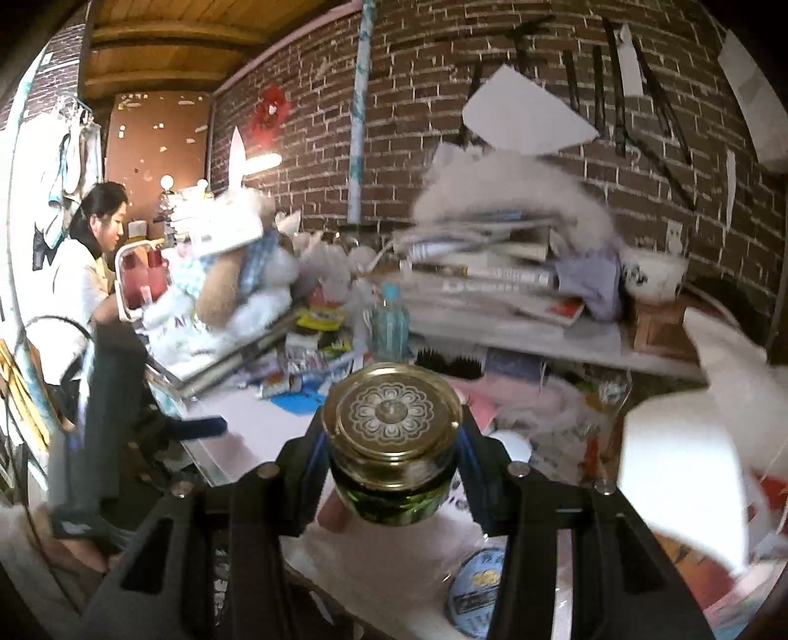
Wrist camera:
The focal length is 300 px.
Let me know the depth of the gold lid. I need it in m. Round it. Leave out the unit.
0.09

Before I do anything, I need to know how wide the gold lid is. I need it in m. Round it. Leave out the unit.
0.04

